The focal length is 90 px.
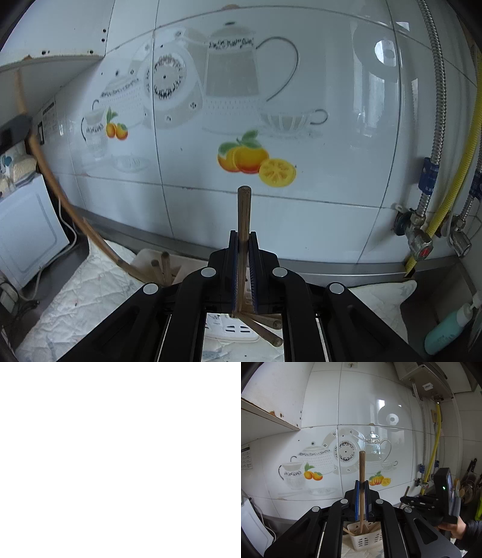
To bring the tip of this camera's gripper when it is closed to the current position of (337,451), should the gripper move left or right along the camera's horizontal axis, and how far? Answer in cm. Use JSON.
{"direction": "left", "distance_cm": 7.7}

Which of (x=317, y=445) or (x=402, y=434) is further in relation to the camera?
(x=402, y=434)

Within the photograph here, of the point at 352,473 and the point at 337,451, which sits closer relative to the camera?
the point at 337,451

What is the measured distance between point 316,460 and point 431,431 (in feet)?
1.99

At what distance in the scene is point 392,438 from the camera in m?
0.34

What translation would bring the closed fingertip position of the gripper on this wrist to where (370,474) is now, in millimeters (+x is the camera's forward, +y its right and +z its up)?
(203, 29, -19)

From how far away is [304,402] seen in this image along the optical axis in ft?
0.72

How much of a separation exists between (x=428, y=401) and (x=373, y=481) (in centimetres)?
61.2

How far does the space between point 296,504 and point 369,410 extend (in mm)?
445

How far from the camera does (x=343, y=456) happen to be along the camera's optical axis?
0.29m

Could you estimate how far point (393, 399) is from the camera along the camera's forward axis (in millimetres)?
322

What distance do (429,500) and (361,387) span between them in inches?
16.79

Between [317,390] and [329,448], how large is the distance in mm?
219

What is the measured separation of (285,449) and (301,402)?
0.16 metres

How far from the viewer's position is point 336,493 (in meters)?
0.30

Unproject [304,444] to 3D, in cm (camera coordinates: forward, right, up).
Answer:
(24.8, -17.9, 4.8)

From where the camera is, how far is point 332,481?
293mm

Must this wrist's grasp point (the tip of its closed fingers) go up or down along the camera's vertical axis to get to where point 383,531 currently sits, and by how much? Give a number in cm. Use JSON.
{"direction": "down", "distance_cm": 1.8}

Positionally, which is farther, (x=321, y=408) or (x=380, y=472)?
(x=380, y=472)

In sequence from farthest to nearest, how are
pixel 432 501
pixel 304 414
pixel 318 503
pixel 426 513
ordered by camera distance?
pixel 318 503 → pixel 304 414 → pixel 432 501 → pixel 426 513

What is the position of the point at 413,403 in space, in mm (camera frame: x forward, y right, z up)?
(359, 261, 288)

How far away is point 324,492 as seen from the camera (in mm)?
288

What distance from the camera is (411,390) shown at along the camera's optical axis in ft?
1.14

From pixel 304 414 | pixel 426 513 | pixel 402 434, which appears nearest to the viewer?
pixel 426 513

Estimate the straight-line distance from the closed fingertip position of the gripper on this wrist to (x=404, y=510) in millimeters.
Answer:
76

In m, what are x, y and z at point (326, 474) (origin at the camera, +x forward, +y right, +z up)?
(0.283, -0.117, -0.047)

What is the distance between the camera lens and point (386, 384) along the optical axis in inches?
11.84
